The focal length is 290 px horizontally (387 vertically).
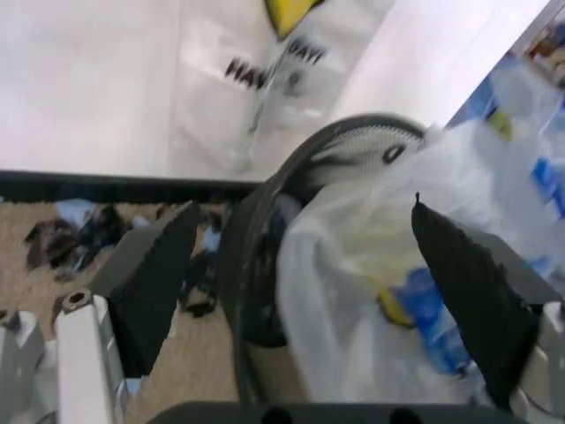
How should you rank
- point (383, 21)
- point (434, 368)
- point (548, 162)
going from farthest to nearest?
point (548, 162), point (383, 21), point (434, 368)

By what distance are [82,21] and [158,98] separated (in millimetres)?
108

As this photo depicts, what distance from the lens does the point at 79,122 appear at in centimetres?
39.2

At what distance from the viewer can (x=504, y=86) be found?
0.710 m

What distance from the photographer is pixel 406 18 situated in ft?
1.467

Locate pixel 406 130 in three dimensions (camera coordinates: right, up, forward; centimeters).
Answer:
(10.3, 5.3, 23.6)

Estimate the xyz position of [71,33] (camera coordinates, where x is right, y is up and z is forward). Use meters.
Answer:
(-0.237, 0.154, 0.318)

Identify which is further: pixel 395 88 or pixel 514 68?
pixel 514 68

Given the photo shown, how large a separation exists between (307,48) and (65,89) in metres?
0.318

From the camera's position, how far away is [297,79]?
1.402 feet

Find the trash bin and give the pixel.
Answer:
(264,264)

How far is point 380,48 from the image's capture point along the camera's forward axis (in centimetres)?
47.0

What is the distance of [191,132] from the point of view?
13.82 inches

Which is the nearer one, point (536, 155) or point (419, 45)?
point (419, 45)

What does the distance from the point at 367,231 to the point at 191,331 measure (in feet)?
1.210

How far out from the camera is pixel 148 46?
0.353 m

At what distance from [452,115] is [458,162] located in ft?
1.855

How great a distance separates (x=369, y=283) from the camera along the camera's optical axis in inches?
8.32
